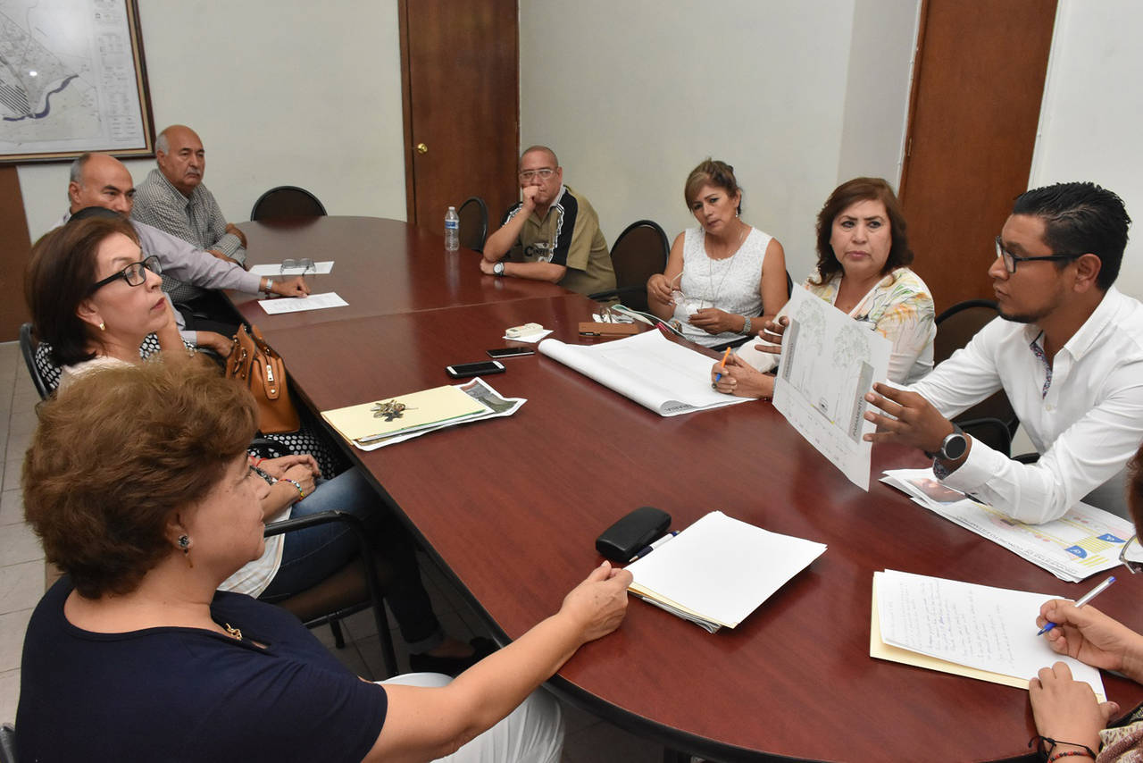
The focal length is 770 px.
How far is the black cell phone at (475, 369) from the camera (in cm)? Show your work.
Edge pixels: (446, 373), (504, 366)
Real span across the view: about 16.0 cm
Span in the image = sqrt((504 - 446)^2 + (373 - 366)^2) = 58 px
Distance from the camera = focal length * real span / span in the image = 770 * 16.0 / 58 = 212.4 cm
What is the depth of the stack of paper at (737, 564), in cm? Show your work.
Edge pixels: (630, 591), (825, 545)
Real span across the view: about 31.3 cm
Span in the image = sqrt((825 - 630)^2 + (591 - 545)^2) = 200 px
Distance from the camera = focal length * real span / span in the image = 770 * 31.3 / 200 = 120.5 cm
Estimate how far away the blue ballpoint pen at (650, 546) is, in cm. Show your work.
Edge pixels: (627, 563), (676, 531)
Real span across the view: about 9.8 cm
Span in the image = sqrt((676 - 627)^2 + (563 - 531)^2) = 59 px
Distance from the camera = focal length * real span / span in the image = 770 * 9.8 / 59 = 127.9 cm
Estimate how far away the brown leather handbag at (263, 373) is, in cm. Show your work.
Edge pixels: (238, 329), (297, 431)
Real span across the view: about 31.1 cm
Span in the image = sqrt((297 - 238)^2 + (431 - 329)^2) = 118 px
Distance from the camera = focal length * real span / span in the image = 770 * 31.1 / 118 = 202.9 cm
